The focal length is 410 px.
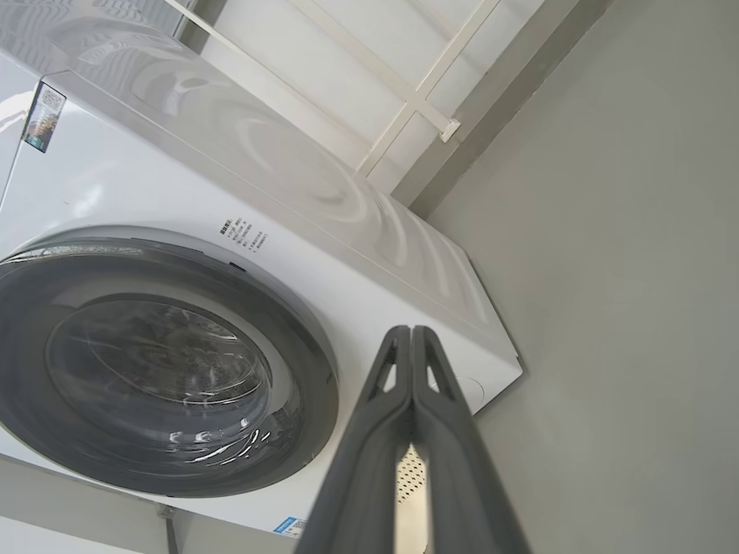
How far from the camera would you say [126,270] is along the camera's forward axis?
43.8 centimetres

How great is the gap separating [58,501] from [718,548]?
1924 millimetres

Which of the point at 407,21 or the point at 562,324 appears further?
the point at 407,21

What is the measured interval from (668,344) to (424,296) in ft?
0.962

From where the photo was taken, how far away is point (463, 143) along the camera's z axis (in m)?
1.114

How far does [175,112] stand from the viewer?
48.1 cm

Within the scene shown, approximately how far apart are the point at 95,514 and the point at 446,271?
166.4cm

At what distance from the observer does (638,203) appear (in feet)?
1.934

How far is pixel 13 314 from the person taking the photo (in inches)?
18.30

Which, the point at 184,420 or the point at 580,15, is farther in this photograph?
the point at 580,15

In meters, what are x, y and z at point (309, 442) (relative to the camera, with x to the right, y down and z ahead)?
(-0.082, 0.230, 0.581)

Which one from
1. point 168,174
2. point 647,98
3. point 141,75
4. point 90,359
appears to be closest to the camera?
point 168,174

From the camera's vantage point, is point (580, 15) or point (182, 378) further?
point (580, 15)

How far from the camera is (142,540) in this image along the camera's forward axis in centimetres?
153.1

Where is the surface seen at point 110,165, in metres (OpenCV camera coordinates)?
(-0.251, -0.108, 0.411)

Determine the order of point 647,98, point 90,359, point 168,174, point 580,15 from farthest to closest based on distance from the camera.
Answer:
point 580,15 > point 647,98 > point 90,359 > point 168,174

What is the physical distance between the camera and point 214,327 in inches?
21.82

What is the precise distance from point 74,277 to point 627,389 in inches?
24.76

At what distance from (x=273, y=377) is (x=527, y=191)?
25.23 inches

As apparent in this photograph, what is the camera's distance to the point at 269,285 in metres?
0.472

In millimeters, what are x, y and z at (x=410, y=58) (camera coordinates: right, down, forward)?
(113, -600, 1111)

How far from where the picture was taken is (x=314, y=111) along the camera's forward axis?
114.2cm

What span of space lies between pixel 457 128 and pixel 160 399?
3.181ft
